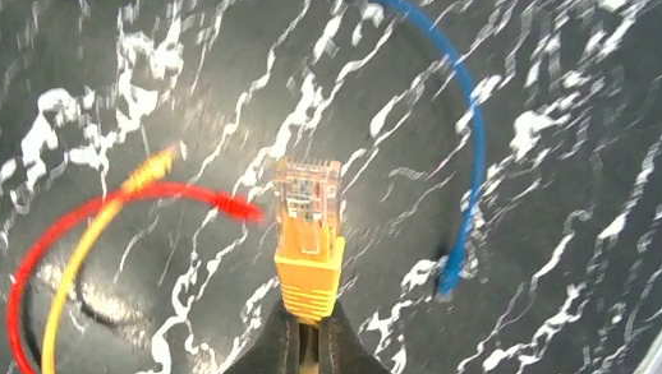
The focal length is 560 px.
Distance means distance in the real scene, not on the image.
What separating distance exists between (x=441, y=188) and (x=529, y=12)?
0.528 ft

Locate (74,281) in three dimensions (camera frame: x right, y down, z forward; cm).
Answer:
(-17.3, 6.4, 36.5)

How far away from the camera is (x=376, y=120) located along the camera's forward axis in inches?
16.83

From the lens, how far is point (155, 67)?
0.379 meters

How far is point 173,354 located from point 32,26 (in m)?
0.237

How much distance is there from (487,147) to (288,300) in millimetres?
366

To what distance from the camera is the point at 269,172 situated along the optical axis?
0.404 meters

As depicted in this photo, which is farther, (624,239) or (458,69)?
(624,239)

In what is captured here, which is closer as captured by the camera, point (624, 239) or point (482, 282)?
point (482, 282)

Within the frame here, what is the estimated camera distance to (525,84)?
46.6cm

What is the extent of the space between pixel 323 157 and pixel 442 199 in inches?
4.11

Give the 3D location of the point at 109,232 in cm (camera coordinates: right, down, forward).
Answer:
(-15.1, 3.1, 37.2)

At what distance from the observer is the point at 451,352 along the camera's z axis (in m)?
0.453

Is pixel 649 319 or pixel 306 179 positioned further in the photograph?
pixel 649 319

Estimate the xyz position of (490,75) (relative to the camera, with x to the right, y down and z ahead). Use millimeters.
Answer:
(127, -88, 456)

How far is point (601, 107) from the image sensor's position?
1.606ft

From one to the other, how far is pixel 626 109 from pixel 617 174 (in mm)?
57

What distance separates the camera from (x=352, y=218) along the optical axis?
424mm

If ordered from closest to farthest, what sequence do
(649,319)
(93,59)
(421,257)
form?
1. (93,59)
2. (421,257)
3. (649,319)

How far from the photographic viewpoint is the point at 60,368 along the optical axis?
36.3 centimetres

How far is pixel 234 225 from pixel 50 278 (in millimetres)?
128

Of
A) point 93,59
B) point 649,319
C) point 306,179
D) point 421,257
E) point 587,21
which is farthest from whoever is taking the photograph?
point 649,319

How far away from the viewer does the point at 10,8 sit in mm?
352
